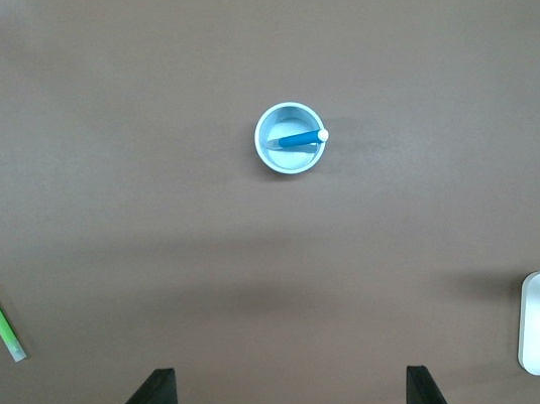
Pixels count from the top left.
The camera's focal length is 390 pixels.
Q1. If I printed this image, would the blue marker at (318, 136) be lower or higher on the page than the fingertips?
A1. In the image, the blue marker at (318, 136) appears higher than the fingertips.

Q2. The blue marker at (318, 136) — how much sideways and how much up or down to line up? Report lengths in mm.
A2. Move 15 millimetres right and 141 millimetres up to align with the blue marker at (318, 136).

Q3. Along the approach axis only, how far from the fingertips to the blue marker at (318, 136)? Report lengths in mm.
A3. 338 millimetres forward.

